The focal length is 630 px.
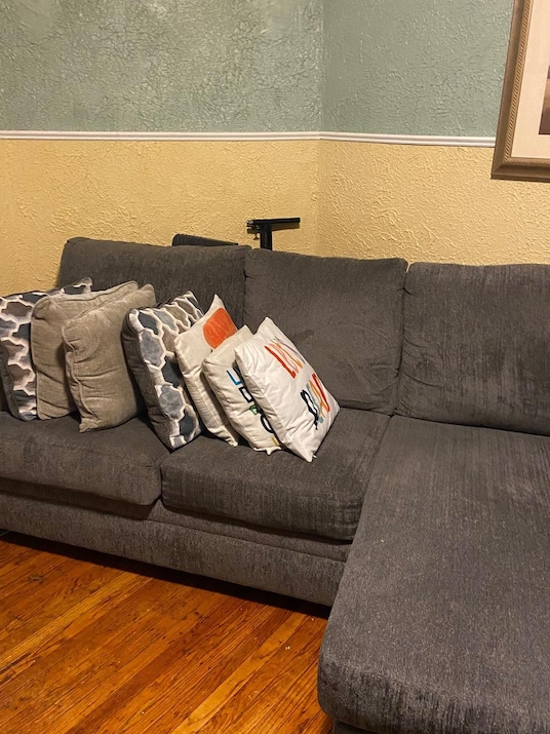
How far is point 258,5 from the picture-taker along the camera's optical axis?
237 cm

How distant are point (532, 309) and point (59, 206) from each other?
194 centimetres

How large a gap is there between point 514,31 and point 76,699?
93.3 inches

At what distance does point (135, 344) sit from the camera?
1.77m

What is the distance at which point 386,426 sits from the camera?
78.0 inches

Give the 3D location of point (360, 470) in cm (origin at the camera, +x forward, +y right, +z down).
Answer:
(170, 23, 28)

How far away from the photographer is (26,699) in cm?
155

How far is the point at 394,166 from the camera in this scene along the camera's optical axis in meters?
2.43

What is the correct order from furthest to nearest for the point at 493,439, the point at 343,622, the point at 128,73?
1. the point at 128,73
2. the point at 493,439
3. the point at 343,622

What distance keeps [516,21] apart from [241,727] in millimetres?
2241

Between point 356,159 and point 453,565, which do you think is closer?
point 453,565

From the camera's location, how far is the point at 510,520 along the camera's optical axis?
148 cm

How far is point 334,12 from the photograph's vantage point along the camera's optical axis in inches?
93.9

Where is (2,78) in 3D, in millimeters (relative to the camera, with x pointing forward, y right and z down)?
(2522, -1108, -1173)

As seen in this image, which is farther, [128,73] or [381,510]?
[128,73]

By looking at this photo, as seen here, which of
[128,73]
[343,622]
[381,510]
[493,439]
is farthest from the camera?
[128,73]

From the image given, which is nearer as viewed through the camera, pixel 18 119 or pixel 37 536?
pixel 37 536

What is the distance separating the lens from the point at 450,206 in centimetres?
237

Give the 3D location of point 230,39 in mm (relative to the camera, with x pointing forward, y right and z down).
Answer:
(2404, -173, -1269)

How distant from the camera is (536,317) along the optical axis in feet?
6.20

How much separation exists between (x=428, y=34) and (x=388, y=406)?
133 cm

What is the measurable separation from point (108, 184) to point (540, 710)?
2.34m

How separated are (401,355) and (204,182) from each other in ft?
3.77
